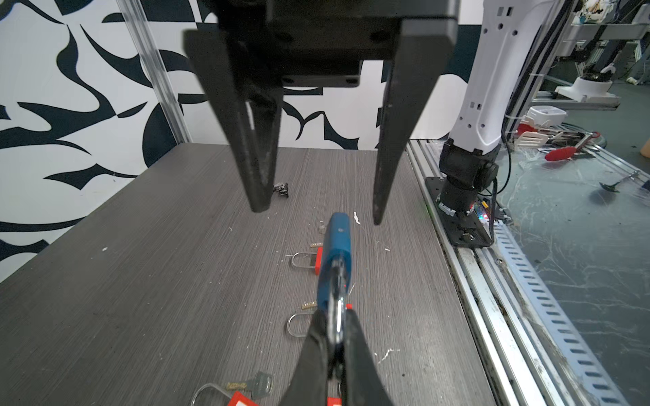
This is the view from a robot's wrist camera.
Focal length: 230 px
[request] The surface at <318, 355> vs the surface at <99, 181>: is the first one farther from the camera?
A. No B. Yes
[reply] A
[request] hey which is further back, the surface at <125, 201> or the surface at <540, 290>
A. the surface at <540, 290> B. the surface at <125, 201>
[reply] B
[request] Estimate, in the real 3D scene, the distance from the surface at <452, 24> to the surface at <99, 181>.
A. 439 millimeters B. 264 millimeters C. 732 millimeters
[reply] C
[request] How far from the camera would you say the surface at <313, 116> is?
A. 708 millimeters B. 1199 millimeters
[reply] A
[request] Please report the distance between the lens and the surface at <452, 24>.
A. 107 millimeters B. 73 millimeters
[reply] B
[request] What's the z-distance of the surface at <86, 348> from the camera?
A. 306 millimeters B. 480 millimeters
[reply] A
